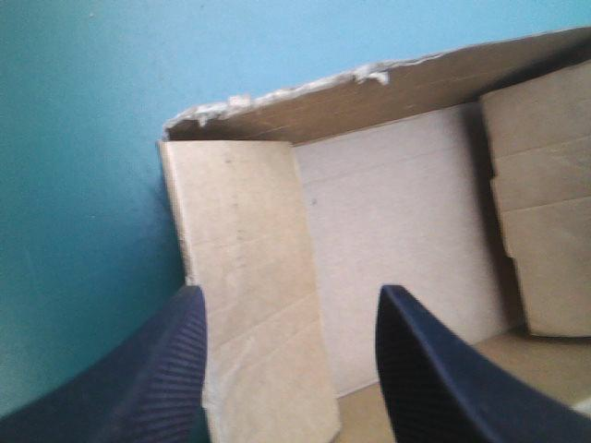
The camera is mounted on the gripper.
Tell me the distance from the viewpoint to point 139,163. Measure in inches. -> 11.4
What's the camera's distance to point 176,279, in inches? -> 11.4
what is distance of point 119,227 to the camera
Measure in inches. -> 11.3
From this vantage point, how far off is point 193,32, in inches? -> 11.6
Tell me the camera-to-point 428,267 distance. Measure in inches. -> 12.9
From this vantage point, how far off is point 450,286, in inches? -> 13.0
